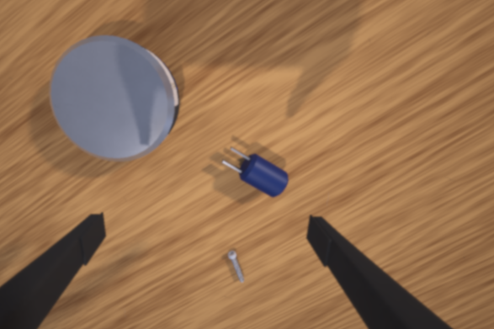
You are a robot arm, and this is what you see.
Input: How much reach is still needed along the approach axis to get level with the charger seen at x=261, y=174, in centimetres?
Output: 7.0 centimetres
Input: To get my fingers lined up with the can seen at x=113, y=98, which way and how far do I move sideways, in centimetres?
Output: left 6.3 centimetres
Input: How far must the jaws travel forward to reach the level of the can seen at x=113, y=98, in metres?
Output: 0.060 metres
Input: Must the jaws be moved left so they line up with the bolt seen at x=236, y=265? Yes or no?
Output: no
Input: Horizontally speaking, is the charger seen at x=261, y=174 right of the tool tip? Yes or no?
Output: yes
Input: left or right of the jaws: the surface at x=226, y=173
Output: right
